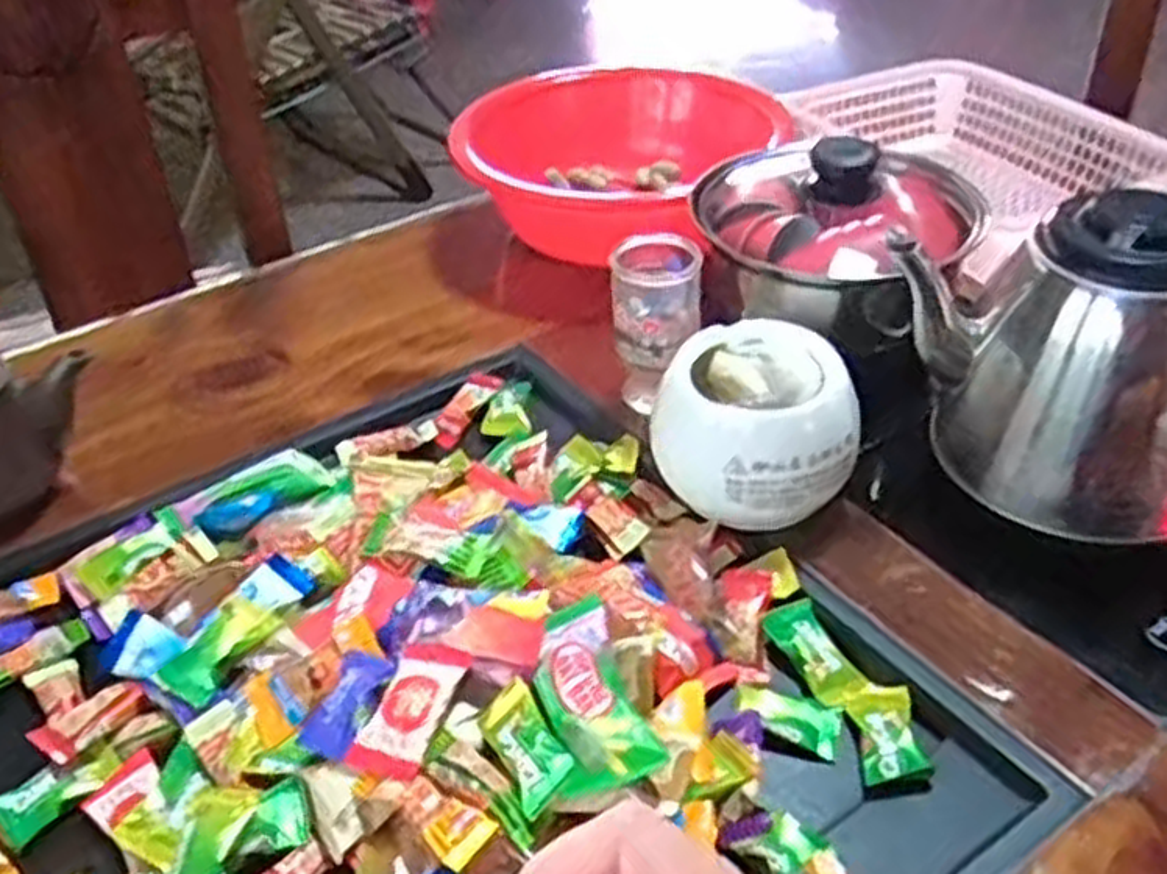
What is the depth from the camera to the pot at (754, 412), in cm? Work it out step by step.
Edges: (754, 319), (754, 532)
Real size parallel to the image plane ~ 10.4 cm
Size in pixels = 532 - 319 = 213 px
Focal length ~ 1080 px
Depth = focal length * real size / size in pixels = 1080 * 10.4 / 213 = 52.7 cm
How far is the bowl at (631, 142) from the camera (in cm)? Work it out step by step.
Edges: (447, 136), (795, 136)
Real size parallel to the image plane ~ 24.3 cm
Size in pixels = 795 - 447 = 348 px
Depth = focal length * real size / size in pixels = 1080 * 24.3 / 348 = 75.4 cm
